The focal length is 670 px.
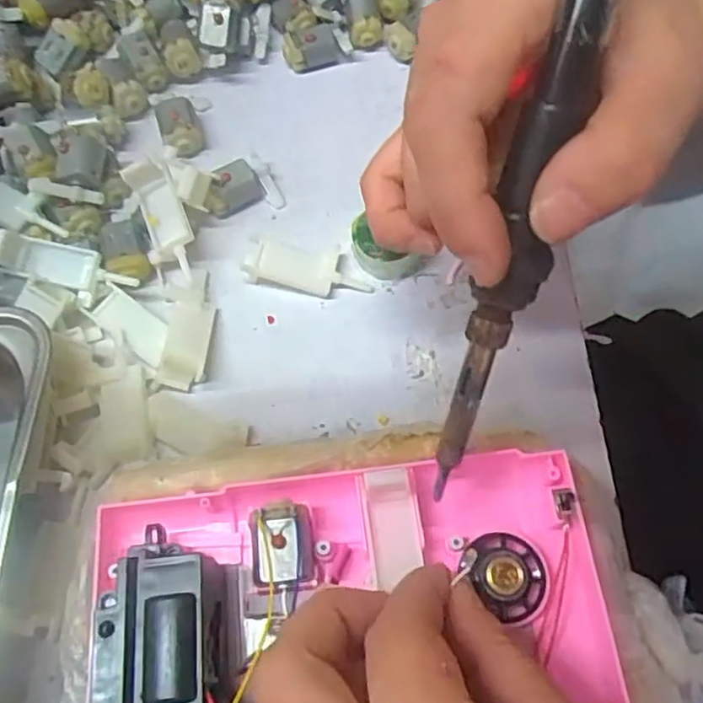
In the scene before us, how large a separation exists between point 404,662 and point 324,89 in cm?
29.9

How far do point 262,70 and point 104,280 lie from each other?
6.06 inches

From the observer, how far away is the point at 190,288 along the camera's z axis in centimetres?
29.7

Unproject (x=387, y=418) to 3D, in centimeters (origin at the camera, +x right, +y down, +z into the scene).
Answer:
(1.5, 2.9, 28.4)

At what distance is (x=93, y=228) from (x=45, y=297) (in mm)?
45

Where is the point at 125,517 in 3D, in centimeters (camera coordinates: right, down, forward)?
(-7.8, 5.7, 22.9)

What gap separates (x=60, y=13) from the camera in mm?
352

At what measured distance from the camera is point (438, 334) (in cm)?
29.9

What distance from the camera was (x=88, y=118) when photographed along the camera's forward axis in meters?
0.328

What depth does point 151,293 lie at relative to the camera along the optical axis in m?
0.308

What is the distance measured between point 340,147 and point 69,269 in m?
0.149

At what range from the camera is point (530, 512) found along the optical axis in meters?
0.228

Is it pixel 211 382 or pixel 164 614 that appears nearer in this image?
pixel 164 614

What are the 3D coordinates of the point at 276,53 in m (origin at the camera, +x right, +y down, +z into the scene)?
(-0.042, -0.164, 0.368)

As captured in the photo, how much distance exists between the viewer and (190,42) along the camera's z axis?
34.5 centimetres

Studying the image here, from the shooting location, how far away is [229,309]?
30.5 cm

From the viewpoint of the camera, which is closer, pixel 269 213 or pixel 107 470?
pixel 107 470

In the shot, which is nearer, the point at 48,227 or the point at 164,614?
the point at 164,614

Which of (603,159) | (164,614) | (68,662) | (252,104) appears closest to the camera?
(603,159)

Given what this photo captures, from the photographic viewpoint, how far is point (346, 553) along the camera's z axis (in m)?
0.231

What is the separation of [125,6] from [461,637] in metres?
0.353

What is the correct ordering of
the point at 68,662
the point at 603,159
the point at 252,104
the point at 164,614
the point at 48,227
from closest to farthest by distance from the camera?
1. the point at 603,159
2. the point at 164,614
3. the point at 68,662
4. the point at 48,227
5. the point at 252,104

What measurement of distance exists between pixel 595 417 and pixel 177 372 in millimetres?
178
